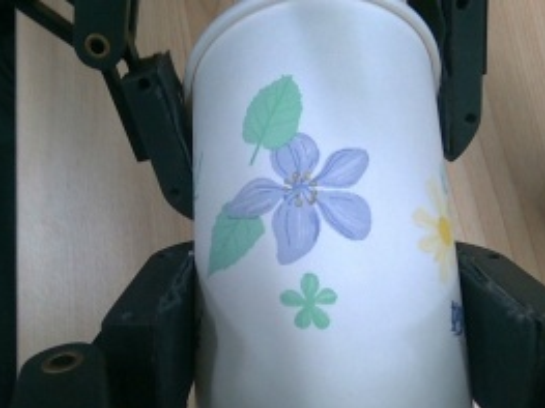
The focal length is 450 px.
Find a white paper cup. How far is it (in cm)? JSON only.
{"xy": [330, 375], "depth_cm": 6.5}
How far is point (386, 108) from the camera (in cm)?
7.7
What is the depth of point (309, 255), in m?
0.070
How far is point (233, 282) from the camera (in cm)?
7.4
